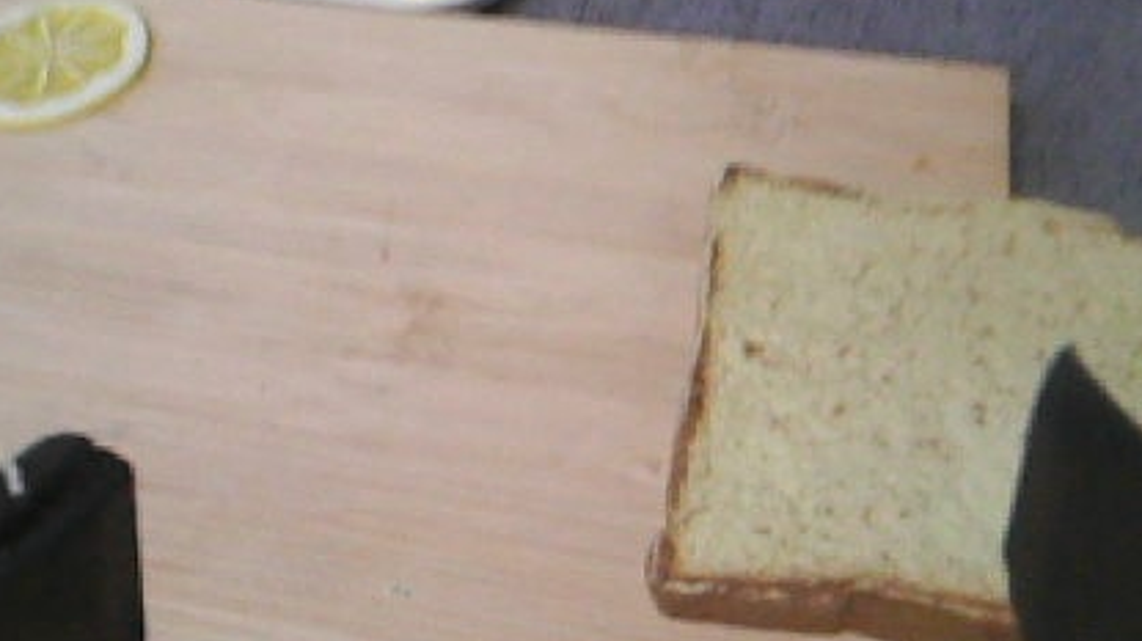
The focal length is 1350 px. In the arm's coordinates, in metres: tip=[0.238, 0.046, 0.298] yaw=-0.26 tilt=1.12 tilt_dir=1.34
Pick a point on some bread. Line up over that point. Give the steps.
Bread: at (934, 430)
Going straight down, the gripper lands: below the image
Error right in the image: about 0.067 m
Error up in the image: about 0.102 m
Image right, in the arm's axes = (cos(yaw), sin(yaw)) = (cos(-0.26), sin(-0.26)) = (0.966, -0.257)
Image up, in the arm's axes = (-sin(yaw), cos(yaw)) = (0.257, 0.966)
Move = error right * image right + error up * image up = 0.067 * (0.966, -0.257) + 0.102 * (0.257, 0.966) = (0.091, 0.081) m
New position = tip + move = (0.238, 0.046) + (0.091, 0.081) = (0.329, 0.127) m
Distance to move = sqrt(0.091^2 + 0.081^2) = 0.122 m
Already lined up (within 0.02 m)? 0.122 >= 0.02, so no
